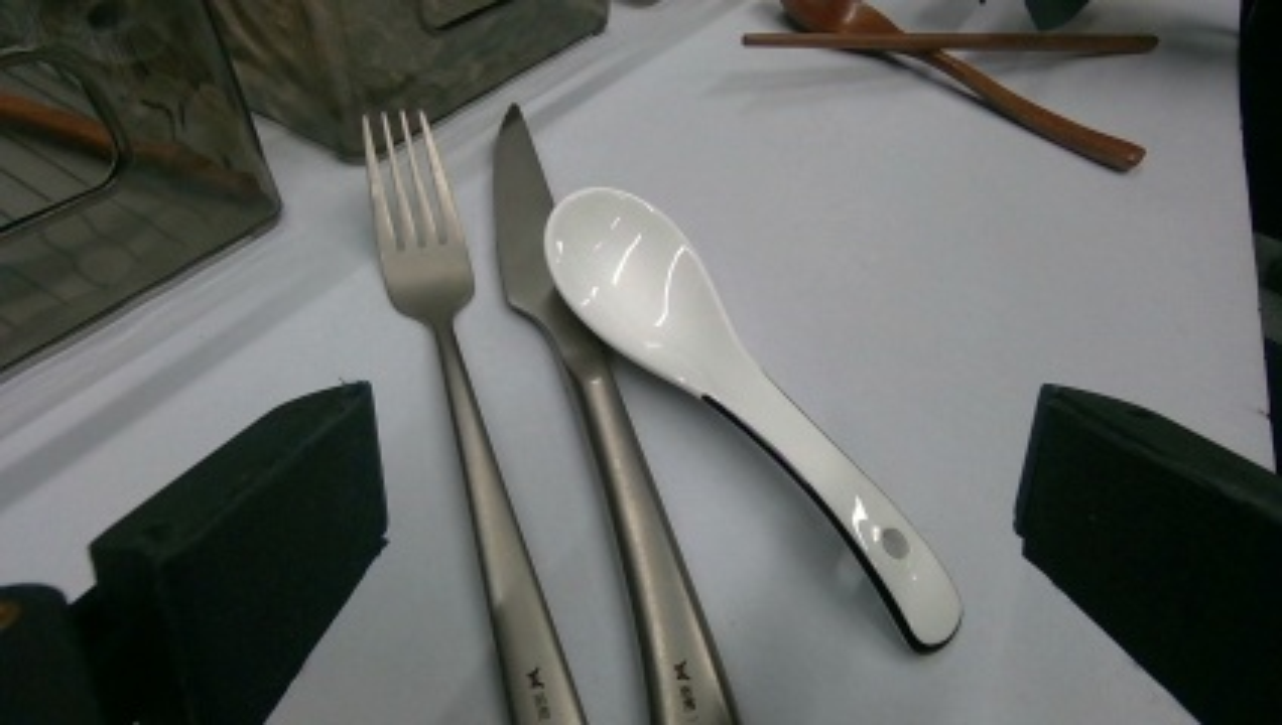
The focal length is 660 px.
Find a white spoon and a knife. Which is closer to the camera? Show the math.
White spoon: pixel (630, 276), depth ≈ 17.0 cm
Knife: pixel (687, 687), depth ≈ 11.7 cm
Depths: 11.7 < 17.0
Closer: knife
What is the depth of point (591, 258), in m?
0.170
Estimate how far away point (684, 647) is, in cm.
12.2
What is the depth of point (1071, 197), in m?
0.247
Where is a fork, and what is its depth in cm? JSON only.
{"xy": [424, 264], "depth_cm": 18.2}
